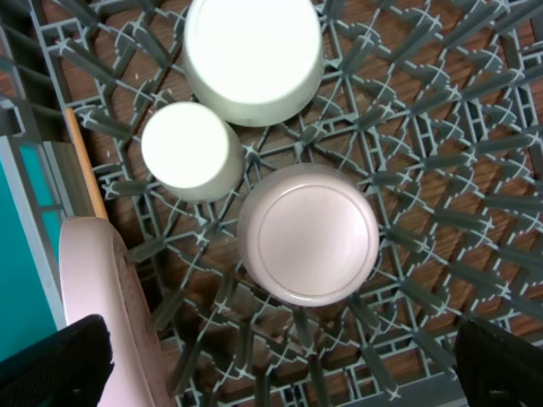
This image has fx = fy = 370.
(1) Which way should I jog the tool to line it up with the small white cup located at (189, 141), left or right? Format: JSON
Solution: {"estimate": "left"}
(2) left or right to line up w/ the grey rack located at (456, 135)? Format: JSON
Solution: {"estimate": "right"}
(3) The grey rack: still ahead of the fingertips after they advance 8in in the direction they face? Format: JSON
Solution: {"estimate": true}
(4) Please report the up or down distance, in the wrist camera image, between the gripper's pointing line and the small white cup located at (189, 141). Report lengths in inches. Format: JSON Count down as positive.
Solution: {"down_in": -0.3}
